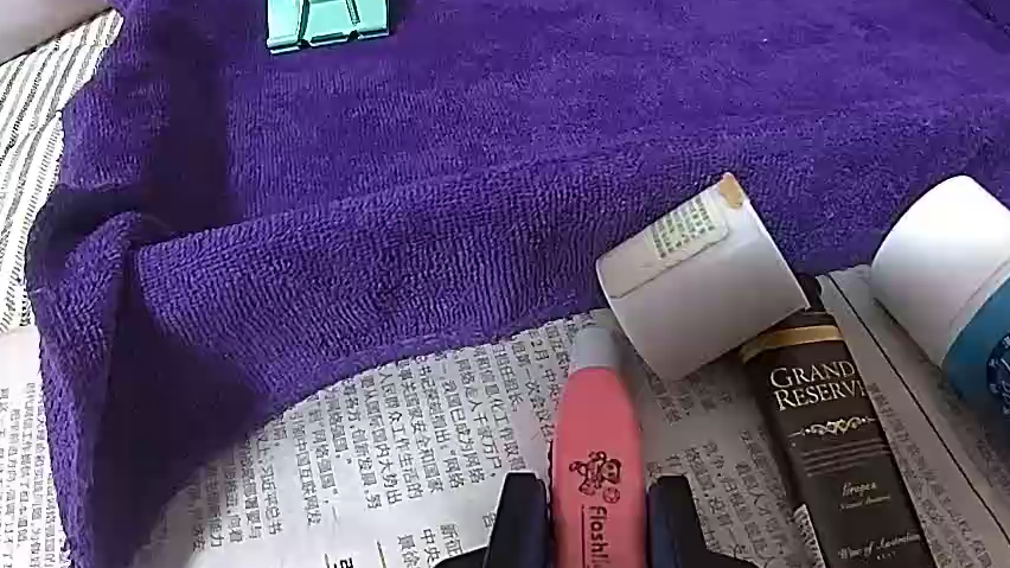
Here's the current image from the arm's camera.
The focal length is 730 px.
If the image is cropped to the columns between its right edge and the teal binder clip's center, is the white roll's center inside the crop? Yes.
Reading the image from left to right, which do you come to first, the teal binder clip or the white roll? The teal binder clip.
Sweeping sideways from the photo's centre, which direction gets you to the edge without ever passing the brown box at 849,476, right or left? Left.
